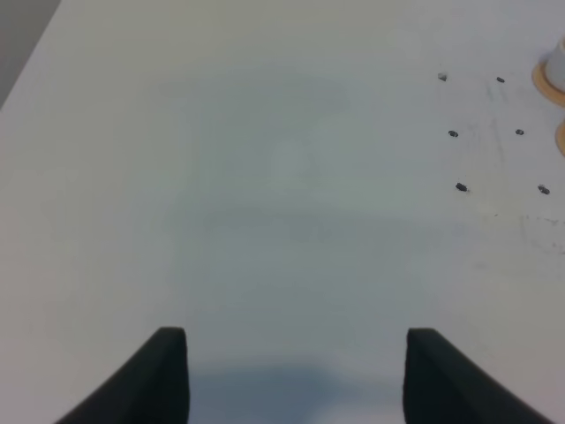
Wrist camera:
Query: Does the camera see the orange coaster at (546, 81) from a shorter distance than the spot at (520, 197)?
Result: No
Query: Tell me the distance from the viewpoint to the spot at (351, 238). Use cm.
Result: About 35.2 cm
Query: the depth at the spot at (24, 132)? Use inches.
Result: About 15.4 in
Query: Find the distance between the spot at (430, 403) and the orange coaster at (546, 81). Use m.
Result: About 0.441 m
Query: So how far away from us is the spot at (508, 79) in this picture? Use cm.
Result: About 46.8 cm
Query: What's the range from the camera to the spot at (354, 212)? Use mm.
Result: About 365 mm
